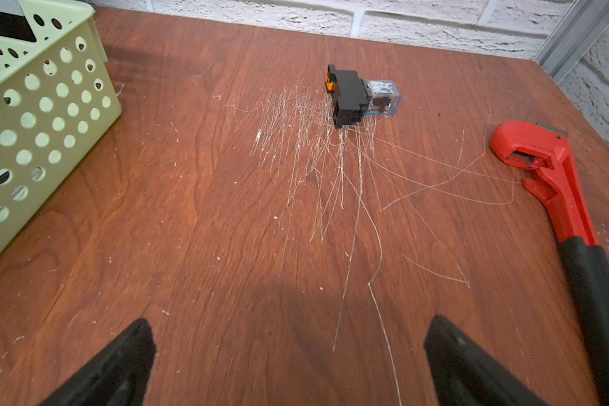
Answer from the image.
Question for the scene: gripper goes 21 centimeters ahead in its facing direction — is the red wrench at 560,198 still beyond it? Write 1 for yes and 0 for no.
0
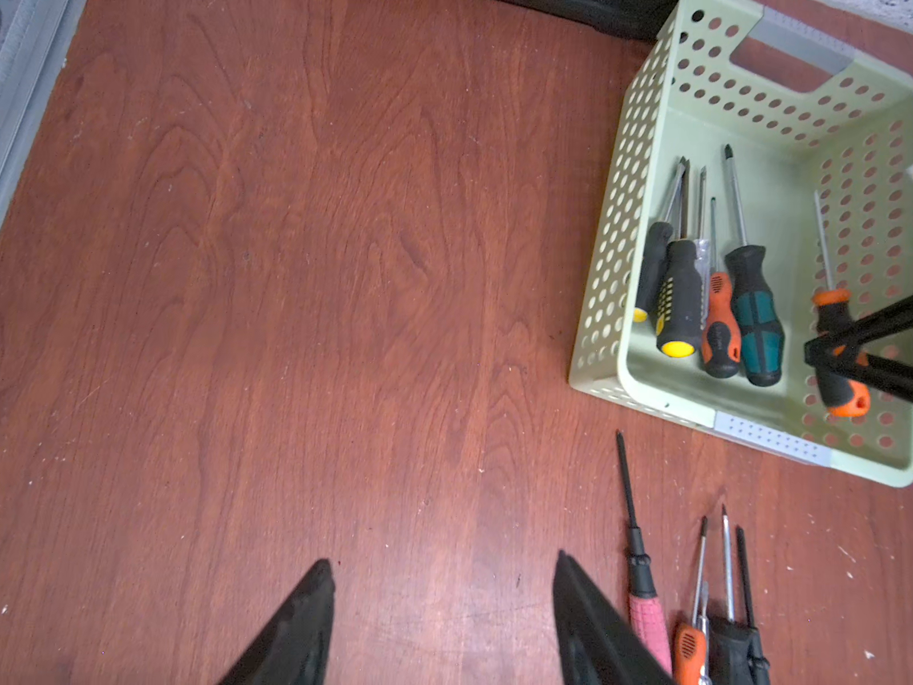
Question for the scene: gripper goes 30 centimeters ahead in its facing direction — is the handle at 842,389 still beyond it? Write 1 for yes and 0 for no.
0
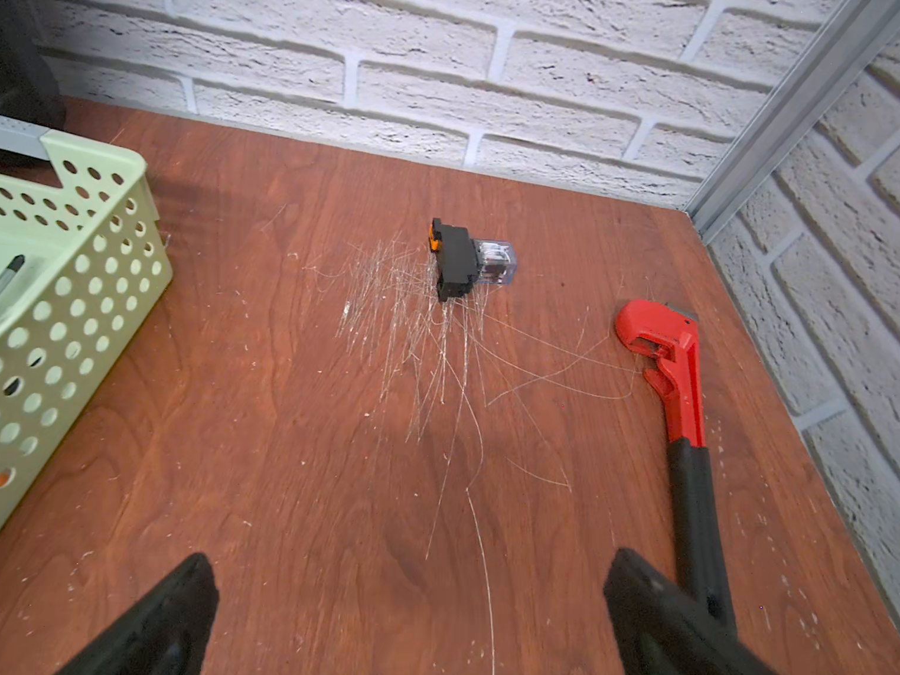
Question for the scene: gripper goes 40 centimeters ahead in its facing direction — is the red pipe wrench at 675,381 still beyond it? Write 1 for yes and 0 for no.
0
